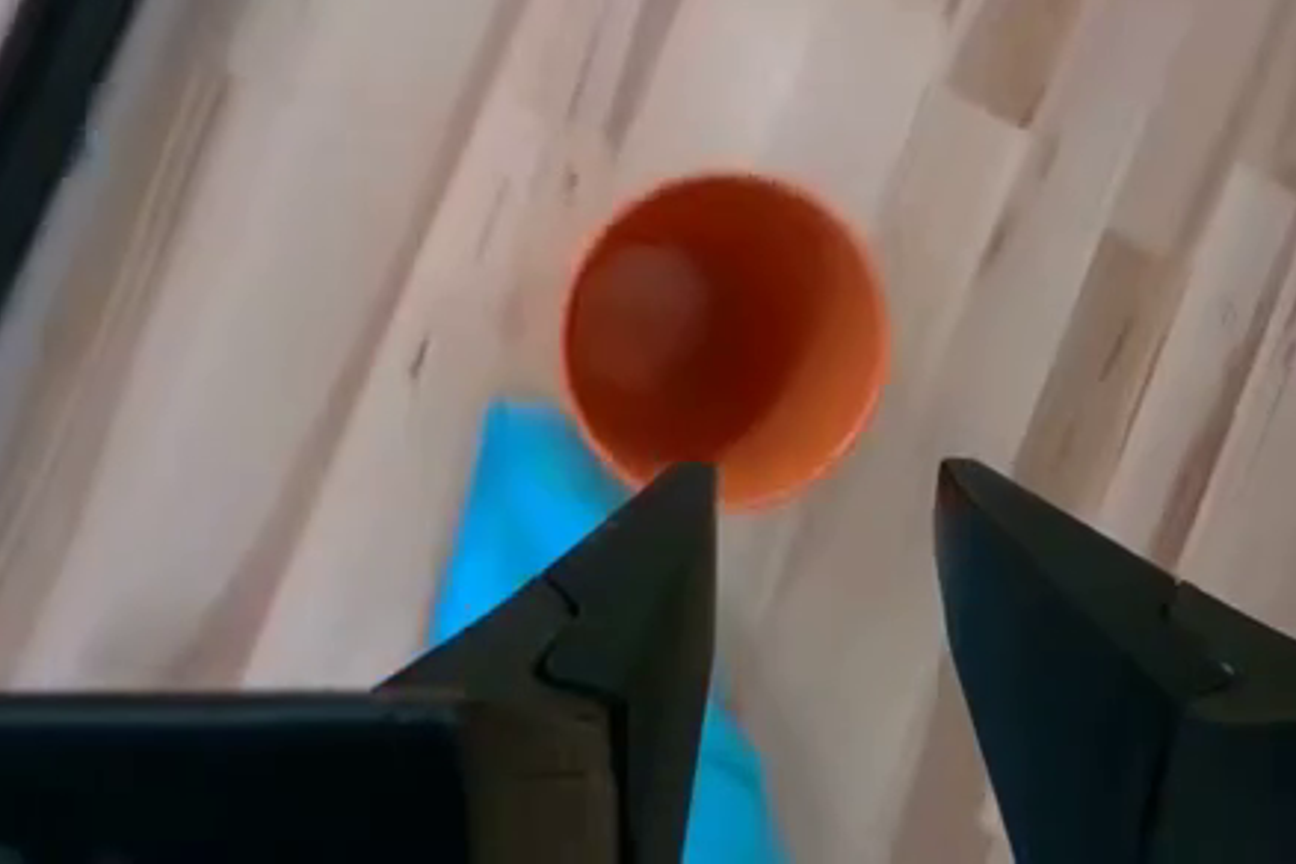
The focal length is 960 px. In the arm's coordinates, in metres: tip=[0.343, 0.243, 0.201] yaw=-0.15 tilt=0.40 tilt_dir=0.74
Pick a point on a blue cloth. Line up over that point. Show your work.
Blue cloth: pixel (542, 495)
Where the gripper would land: (622, 373)
Gap right in the image ≈ -0.027 m
Gap up in the image ≈ -0.036 m
Image right, in the arm's axes = (cos(yaw), sin(yaw)) = (cos(-0.15), sin(-0.15)) = (0.989, -0.149)
Image up, in the arm's axes = (-sin(yaw), cos(yaw)) = (0.149, 0.989)
Move = gap right × image right + gap up × image up = -0.027 × (0.989, -0.149) + (-0.036) × (0.149, 0.989) = (-0.032, -0.032) m
Goal = tip + move = (0.343, 0.243) + (-0.032, -0.032) = (0.311, 0.211) m
Distance to move = √((-0.032)² + (-0.032)²) = 0.045 m
Lined up to begin with (within 0.02 m)? 0.045 ≥ 0.02, so no
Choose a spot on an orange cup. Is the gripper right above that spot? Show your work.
Orange cup: pixel (726, 306)
Where the gripper would land: (622, 373)
Gap right in the image ≈ 0.033 m
Gap up in the image ≈ 0.022 m
Image right, in the arm's axes = (cos(yaw), sin(yaw)) = (cos(-0.15), sin(-0.15)) = (0.989, -0.149)
Image up, in the arm's axes = (-sin(yaw), cos(yaw)) = (0.149, 0.989)
Move = gap right × image right + gap up × image up = 0.033 × (0.989, -0.149) + 0.022 × (0.149, 0.989) = (0.036, 0.017) m
Goal = tip + move = (0.343, 0.243) + (0.036, 0.017) = (0.379, 0.260) m
Distance to move = √(0.036² + 0.017²) = 0.040 m
Lined up (within 0.02 m)? 0.040 ≥ 0.02, so no
